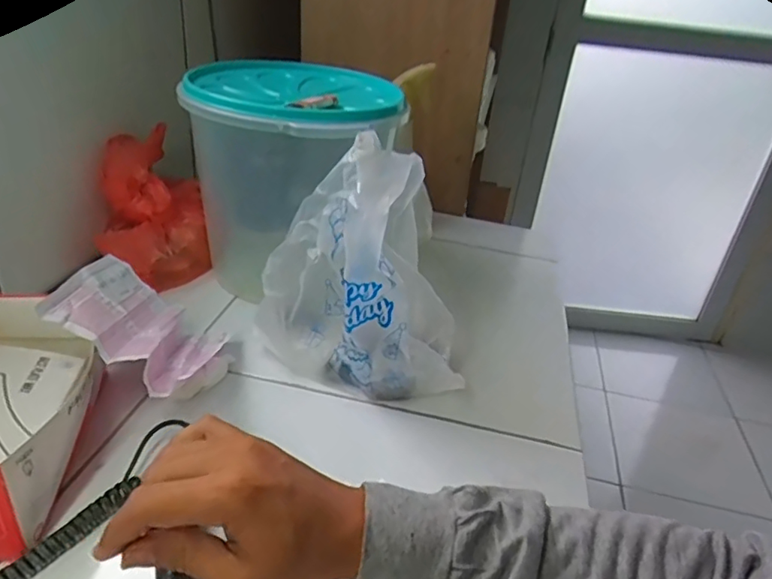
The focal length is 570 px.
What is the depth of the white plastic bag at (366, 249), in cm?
52.9
